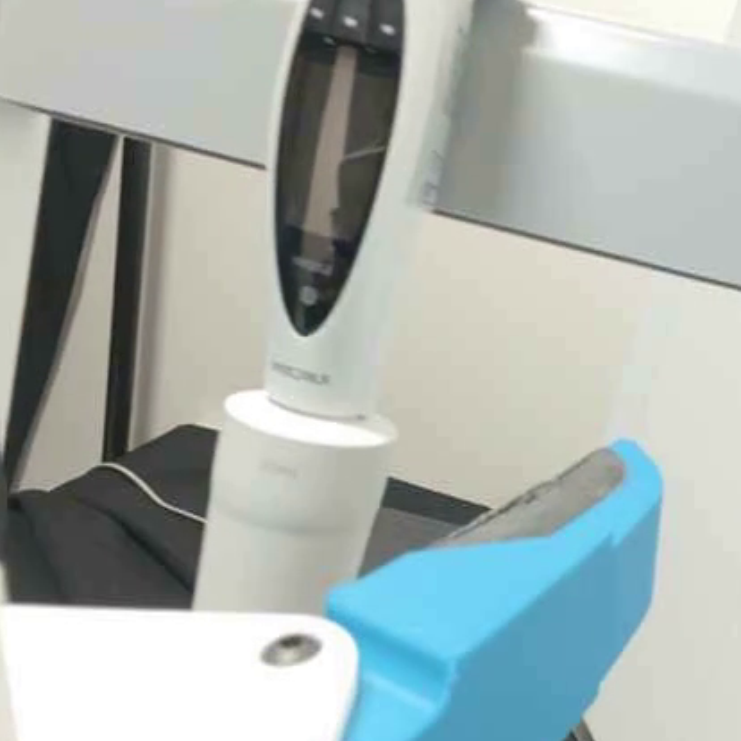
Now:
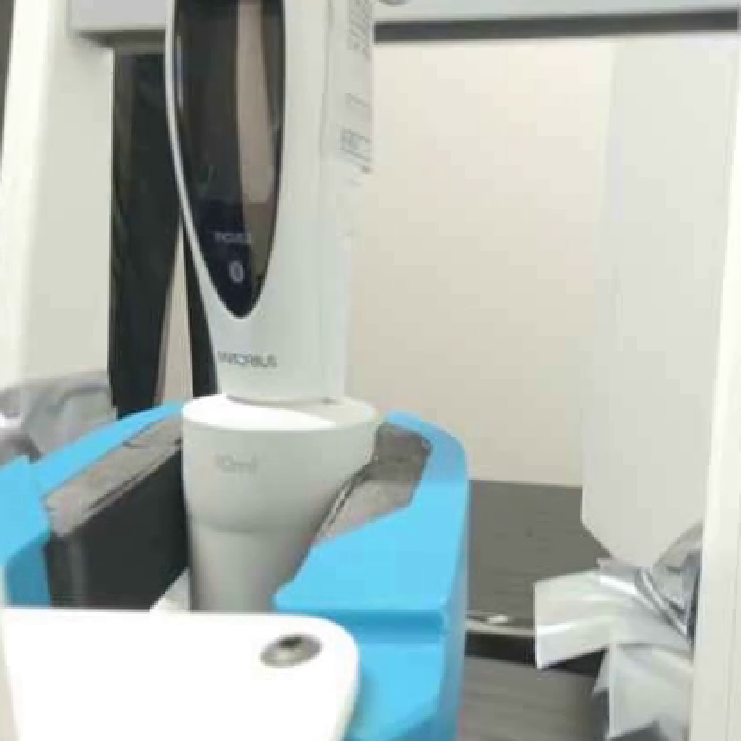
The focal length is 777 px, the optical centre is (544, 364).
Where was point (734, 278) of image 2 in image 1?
out of view
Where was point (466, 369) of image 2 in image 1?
[430, 354]
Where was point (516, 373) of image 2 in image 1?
[484, 369]
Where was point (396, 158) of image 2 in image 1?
hidden
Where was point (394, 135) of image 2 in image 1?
hidden
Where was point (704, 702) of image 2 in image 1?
out of view
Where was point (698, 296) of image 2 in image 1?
out of view
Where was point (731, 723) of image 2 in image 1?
out of view
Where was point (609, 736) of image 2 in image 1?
out of view
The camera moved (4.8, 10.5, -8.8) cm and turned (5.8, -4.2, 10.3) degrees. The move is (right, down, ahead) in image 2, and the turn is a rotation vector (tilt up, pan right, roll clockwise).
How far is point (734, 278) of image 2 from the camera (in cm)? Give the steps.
Match in image 1: out of view, so can't triangulate
Depth by eye ~ 23.7 cm
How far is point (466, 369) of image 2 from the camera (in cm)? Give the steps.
Match in image 1: (430, 354)
Lens distortion: small
Corrected for the turn = (430, 354) rotated by (-5.8, 4.2, -10.3) degrees = (494, 448)
Shift in y = 448 - 369 = 79 px
Pixels from centre = 448 - 364 = 84 px
Depth = (focal length * move down - pixels from centre * move ahead) / shift = (777 * 10.5 - 84 * (-8.8)) / 79 = (8158.5 - (-739.2)) / 79 = 8897.7 / 79 = 112.6 cm
